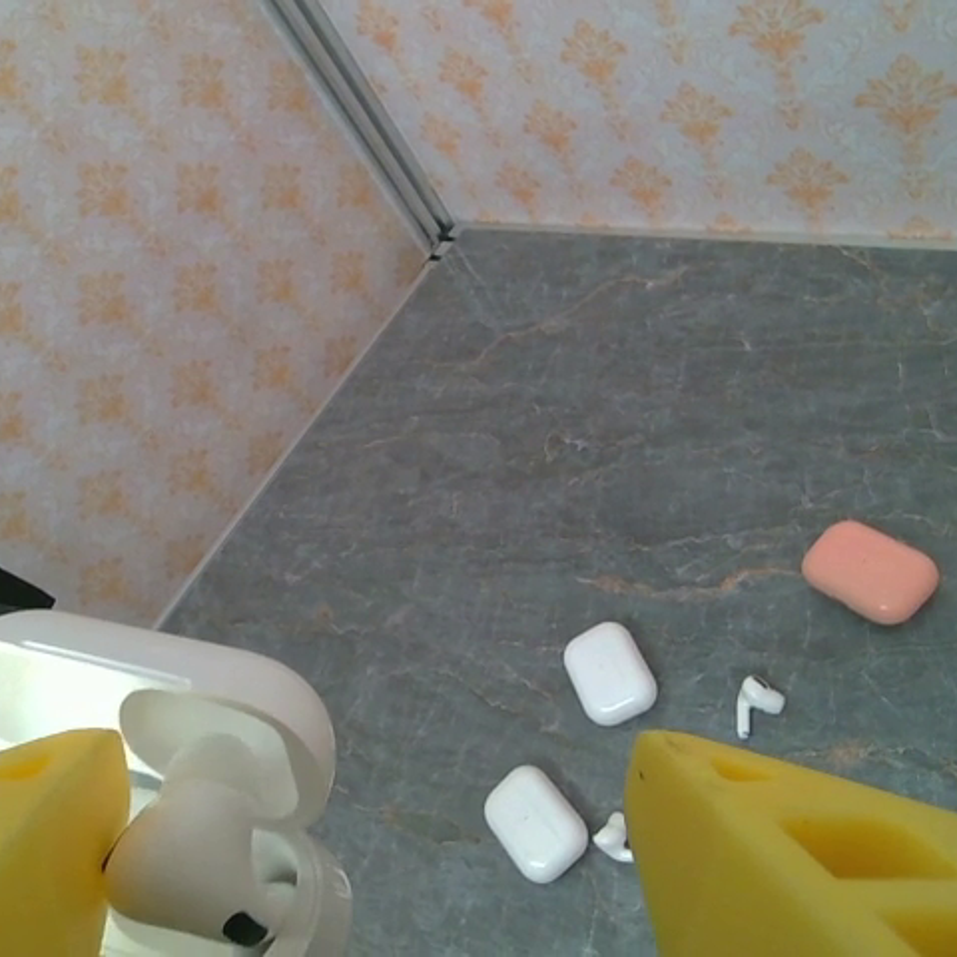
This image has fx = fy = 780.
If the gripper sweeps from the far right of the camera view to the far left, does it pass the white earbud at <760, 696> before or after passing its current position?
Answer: before
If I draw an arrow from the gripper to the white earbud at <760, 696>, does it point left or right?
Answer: right
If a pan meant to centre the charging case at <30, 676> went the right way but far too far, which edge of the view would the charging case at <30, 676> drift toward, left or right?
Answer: right
